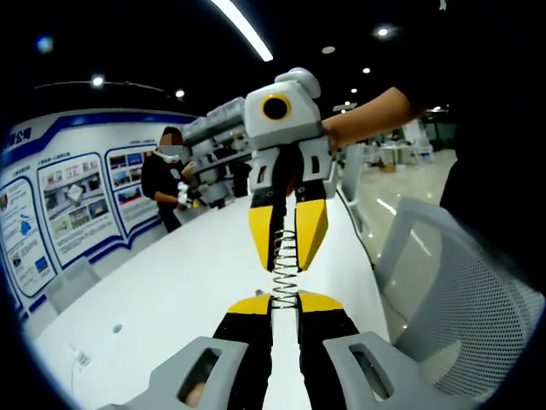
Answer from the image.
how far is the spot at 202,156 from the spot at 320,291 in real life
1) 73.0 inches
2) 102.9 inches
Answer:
2)
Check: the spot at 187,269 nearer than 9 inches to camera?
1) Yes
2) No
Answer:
2)
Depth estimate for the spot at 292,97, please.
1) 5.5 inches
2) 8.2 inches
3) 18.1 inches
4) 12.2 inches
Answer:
1)
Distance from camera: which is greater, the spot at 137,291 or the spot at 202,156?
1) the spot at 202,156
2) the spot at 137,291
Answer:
1)
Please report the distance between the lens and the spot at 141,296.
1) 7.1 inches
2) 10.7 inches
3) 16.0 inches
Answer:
3)
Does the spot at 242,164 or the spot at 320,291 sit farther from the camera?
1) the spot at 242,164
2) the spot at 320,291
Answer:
1)
